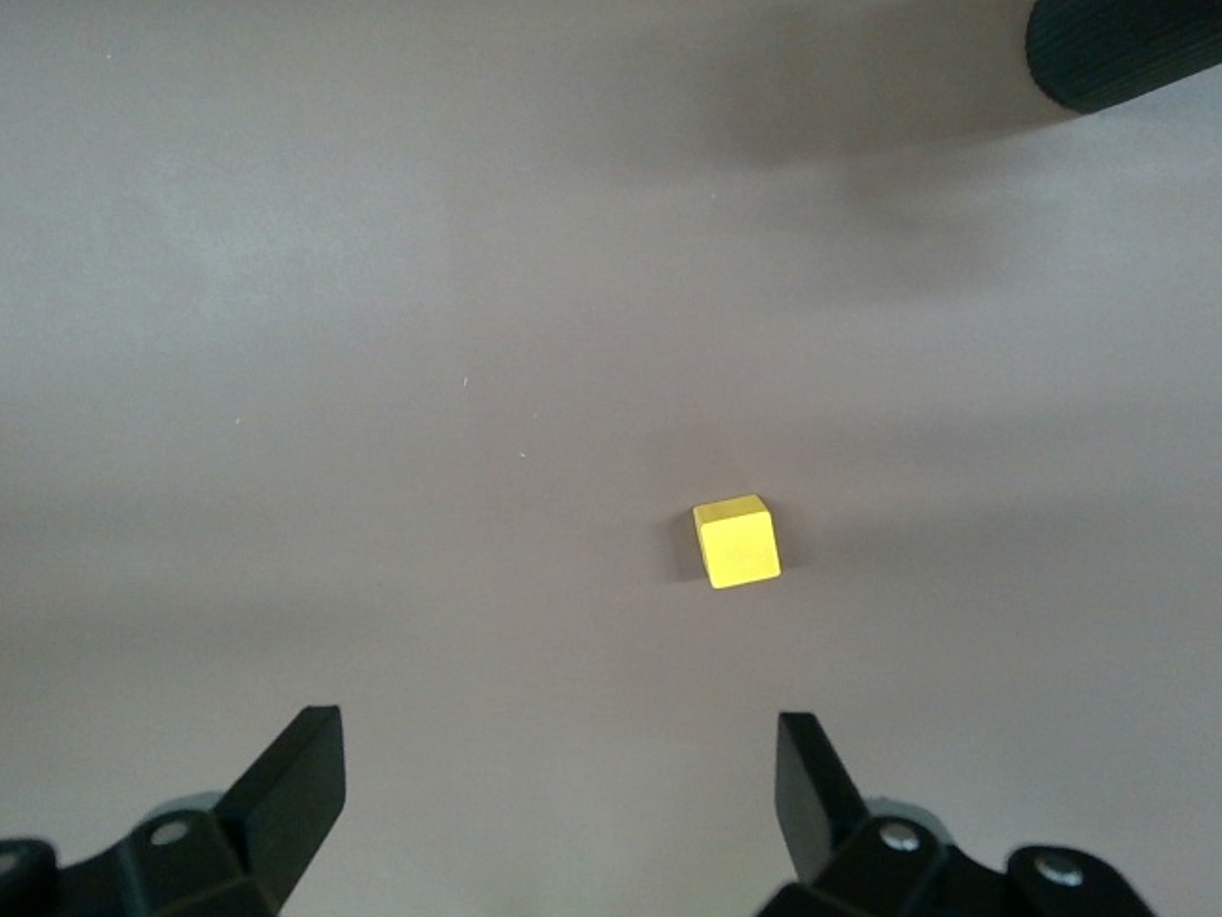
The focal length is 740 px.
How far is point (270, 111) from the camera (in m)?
0.498
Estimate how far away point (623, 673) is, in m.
0.589
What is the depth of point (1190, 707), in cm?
59.6
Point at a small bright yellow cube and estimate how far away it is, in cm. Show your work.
Position in the image: (732, 526)
Endpoints: (729, 501), (746, 581)
Size in pixels = sqrt((746 - 729)^2 + (581 - 501)^2) = 82 px
Actual size ≈ 5.9 cm
Distance = focal length * actual size / size in pixels = 740 * 5.9 / 82 = 53.2 cm
